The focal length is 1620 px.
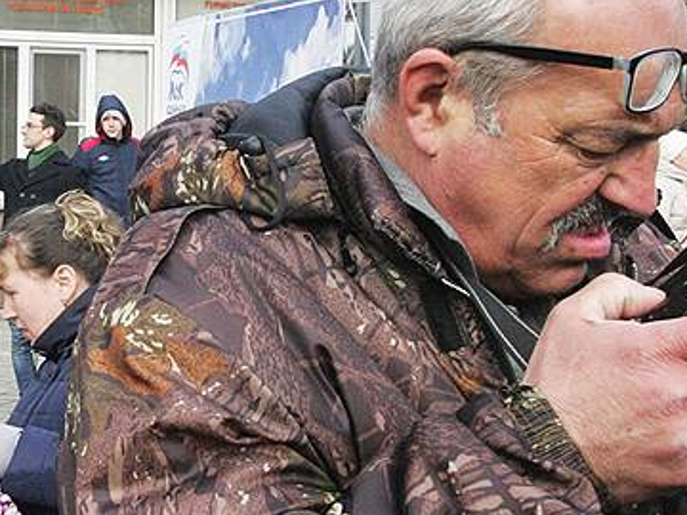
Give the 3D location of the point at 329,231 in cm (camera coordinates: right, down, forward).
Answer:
(-2, -3, 172)

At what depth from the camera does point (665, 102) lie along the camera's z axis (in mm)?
1758

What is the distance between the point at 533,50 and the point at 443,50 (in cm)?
10

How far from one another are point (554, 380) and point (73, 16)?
603 inches

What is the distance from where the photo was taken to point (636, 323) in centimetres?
157

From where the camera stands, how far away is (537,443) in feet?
5.01

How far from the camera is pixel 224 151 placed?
175 centimetres

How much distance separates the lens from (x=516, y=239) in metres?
1.82

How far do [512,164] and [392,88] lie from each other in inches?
6.5

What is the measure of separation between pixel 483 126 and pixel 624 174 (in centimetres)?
17

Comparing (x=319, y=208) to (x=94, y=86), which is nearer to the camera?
(x=319, y=208)

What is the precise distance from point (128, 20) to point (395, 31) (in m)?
15.1

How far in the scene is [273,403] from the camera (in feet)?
5.07

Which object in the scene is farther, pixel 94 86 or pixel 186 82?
pixel 94 86

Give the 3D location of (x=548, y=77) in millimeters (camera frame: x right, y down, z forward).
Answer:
(211, -186, 1725)

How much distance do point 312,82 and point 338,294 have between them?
0.39 meters

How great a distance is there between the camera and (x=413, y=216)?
67.2 inches

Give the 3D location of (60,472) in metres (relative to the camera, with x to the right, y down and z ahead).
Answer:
(-0.29, 0.22, 1.65)

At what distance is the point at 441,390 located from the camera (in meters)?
1.68

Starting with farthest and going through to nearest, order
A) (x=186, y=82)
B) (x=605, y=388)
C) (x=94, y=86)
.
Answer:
1. (x=94, y=86)
2. (x=186, y=82)
3. (x=605, y=388)

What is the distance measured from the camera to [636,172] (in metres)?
1.82

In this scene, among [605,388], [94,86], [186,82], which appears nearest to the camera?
[605,388]
